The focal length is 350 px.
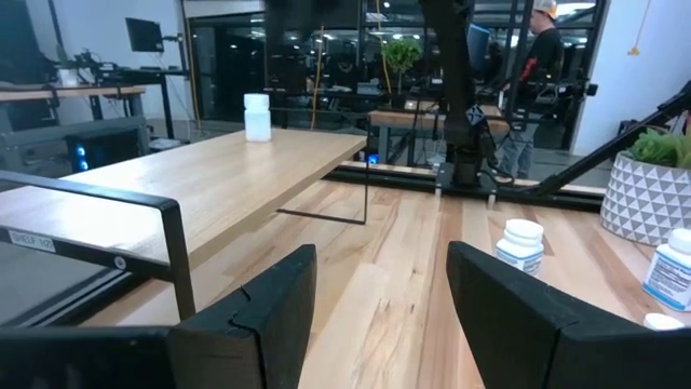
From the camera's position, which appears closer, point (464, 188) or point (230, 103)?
point (464, 188)

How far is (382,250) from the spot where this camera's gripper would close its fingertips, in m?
0.401

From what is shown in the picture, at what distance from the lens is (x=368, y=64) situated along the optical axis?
10.315 ft

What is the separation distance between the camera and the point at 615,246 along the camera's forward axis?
53.2 cm

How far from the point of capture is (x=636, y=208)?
0.545m

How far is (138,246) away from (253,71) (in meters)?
3.815

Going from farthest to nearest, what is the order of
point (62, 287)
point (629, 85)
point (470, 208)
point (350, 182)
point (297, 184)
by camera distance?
point (629, 85), point (350, 182), point (470, 208), point (62, 287), point (297, 184)

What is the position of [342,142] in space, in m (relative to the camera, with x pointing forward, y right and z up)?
(0.496, -0.009, 0.080)

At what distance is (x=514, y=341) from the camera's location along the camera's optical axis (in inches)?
2.77

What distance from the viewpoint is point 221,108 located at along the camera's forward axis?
3856 mm

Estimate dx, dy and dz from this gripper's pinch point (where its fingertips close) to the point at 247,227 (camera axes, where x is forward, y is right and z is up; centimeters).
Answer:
(13.3, -8.0, -0.1)

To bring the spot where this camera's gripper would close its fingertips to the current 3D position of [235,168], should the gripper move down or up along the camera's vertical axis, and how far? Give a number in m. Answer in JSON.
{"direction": "up", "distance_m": 0.050}

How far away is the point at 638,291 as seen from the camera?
1.395ft

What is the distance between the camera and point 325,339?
13.27 inches

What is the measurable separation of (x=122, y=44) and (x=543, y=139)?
4.483 meters

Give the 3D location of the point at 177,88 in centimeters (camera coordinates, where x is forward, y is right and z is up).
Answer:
(353.3, -174.3, 112.1)

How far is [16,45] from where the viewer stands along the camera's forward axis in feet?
9.302

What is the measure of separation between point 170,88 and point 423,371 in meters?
3.889

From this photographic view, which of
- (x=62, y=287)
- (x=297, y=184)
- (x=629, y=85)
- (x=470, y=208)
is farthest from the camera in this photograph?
(x=629, y=85)

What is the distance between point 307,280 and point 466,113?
2.084 ft

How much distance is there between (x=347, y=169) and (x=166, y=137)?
3.082 metres

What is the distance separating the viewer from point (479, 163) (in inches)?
28.34

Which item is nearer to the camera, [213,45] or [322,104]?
[322,104]

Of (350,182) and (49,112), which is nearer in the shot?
(350,182)

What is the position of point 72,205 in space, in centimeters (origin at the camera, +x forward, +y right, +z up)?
(24.8, -19.8, -0.5)

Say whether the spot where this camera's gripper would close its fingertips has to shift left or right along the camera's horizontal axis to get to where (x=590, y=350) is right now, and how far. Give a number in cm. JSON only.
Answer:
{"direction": "right", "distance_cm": 2.5}

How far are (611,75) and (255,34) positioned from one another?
3513 millimetres
